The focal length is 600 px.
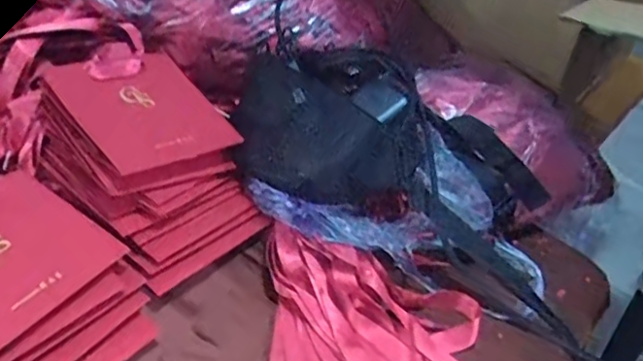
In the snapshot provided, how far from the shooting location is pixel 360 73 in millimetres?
589

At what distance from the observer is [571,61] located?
105.0 centimetres

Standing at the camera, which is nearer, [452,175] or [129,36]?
[452,175]

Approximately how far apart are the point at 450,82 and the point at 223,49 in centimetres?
27.0

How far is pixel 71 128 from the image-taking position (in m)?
0.530

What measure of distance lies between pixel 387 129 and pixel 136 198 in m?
0.239

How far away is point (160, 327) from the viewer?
502 millimetres

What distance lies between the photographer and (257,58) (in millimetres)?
722

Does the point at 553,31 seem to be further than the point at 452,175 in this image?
Yes

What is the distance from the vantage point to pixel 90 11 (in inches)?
28.69

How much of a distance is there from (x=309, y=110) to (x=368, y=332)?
22.9 cm

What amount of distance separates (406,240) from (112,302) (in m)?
0.267

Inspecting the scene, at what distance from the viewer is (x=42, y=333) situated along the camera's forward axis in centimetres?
44.3

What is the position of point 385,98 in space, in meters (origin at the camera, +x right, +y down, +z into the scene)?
(0.063, -0.081, 0.594)

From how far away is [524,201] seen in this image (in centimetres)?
57.7

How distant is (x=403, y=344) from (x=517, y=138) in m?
0.242

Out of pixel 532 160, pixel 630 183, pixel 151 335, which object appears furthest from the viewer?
pixel 630 183

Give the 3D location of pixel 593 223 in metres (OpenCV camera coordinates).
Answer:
(0.601, 0.095, 1.324)

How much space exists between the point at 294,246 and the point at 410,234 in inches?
4.39

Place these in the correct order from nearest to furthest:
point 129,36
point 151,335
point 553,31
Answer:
point 151,335
point 129,36
point 553,31

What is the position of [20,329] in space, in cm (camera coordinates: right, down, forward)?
(-21.8, 10.8, 43.6)

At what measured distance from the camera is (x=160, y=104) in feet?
1.916

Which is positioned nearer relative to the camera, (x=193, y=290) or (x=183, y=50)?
(x=193, y=290)
